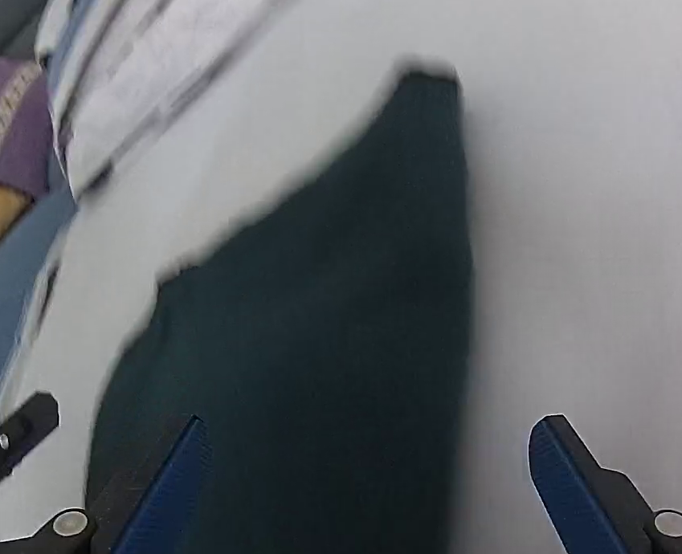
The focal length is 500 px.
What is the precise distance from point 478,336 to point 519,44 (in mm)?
210

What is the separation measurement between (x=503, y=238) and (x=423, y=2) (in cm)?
28.5

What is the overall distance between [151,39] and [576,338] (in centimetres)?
66.1

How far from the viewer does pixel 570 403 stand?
19.0cm

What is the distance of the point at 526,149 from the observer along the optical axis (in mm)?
264

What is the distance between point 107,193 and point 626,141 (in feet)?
2.583

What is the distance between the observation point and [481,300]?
242mm

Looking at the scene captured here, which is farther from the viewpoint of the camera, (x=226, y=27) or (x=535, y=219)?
(x=226, y=27)

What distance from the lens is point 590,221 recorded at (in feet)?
0.722

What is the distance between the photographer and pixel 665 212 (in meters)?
0.193

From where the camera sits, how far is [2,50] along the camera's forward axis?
51.13 inches

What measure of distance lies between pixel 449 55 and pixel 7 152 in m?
1.214

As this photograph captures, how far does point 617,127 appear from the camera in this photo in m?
0.228

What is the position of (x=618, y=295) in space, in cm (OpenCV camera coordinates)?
(12.0, 0.7, 19.5)

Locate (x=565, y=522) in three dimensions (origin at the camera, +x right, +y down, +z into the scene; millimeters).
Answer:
(47, 52, 91)

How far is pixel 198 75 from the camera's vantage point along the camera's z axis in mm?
606

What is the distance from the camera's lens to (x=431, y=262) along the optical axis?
24.0 cm

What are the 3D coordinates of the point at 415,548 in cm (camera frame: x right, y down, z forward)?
(2.9, 11.3, 18.6)

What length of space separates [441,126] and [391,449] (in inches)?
7.01

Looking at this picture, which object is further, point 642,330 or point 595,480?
point 642,330

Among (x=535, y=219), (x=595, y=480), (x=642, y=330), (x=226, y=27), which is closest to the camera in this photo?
(x=595, y=480)

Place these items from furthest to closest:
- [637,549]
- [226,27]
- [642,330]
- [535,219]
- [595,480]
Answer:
1. [226,27]
2. [535,219]
3. [642,330]
4. [595,480]
5. [637,549]

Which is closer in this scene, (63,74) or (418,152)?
(418,152)
